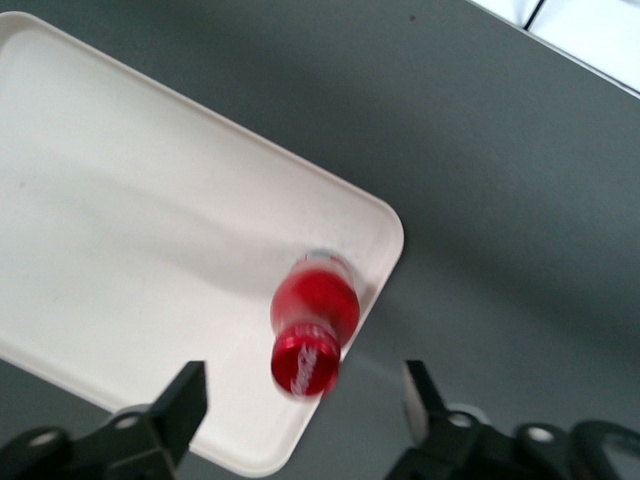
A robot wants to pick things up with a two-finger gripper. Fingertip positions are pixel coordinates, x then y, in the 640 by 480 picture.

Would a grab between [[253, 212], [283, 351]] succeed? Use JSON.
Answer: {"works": false, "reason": "finger_hits_object"}

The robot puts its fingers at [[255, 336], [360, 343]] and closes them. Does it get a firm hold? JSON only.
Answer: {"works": true}

